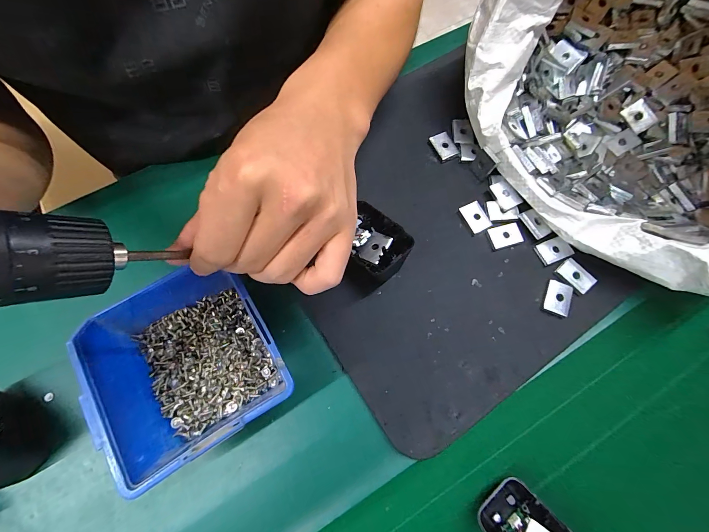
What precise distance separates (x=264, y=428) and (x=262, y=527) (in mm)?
62

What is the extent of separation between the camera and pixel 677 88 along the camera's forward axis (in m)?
0.293

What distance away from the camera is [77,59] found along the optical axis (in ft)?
0.619

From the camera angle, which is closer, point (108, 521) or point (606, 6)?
point (108, 521)

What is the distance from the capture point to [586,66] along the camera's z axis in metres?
0.306

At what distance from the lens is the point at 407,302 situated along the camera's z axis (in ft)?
0.872

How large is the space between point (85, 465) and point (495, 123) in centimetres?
42.4

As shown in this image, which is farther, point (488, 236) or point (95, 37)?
point (488, 236)

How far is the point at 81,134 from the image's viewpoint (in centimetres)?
29.0

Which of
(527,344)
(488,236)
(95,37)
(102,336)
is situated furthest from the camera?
(488,236)

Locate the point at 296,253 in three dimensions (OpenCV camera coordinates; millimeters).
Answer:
(-30, -6, 161)

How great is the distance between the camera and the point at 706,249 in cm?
22.2

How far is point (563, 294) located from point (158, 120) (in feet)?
1.245

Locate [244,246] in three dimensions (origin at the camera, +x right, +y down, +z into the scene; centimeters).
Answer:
(-5.4, -1.0, 15.0)

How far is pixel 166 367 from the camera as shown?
9.39 inches

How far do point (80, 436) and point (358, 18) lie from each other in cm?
37.6

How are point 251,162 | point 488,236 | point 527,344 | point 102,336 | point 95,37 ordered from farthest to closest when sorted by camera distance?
point 488,236 > point 527,344 > point 102,336 > point 95,37 > point 251,162

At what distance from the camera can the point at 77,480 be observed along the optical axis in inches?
8.97

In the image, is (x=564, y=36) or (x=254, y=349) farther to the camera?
(x=564, y=36)

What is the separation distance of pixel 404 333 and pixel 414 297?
3.1 centimetres

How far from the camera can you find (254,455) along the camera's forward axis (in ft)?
0.762

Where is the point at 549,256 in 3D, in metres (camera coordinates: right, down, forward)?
(0.174, -0.008, 0.275)

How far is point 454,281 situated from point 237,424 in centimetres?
19.6
